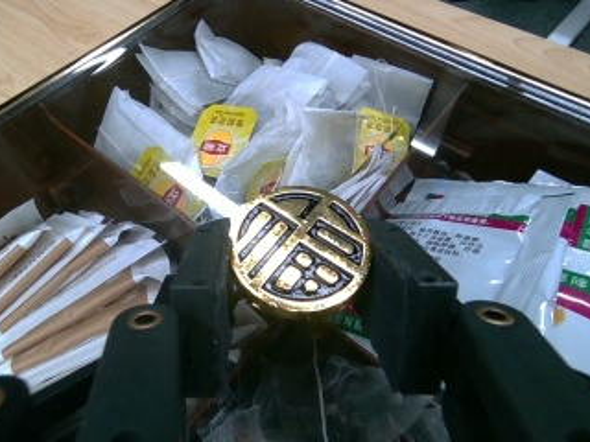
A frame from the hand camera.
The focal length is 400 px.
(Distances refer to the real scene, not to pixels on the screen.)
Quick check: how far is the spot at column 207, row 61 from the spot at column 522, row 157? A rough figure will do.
146 mm
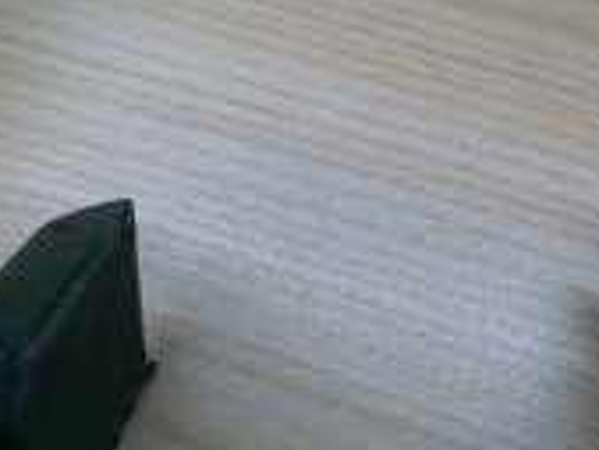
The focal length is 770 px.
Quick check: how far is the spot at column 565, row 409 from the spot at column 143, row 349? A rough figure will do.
56 mm
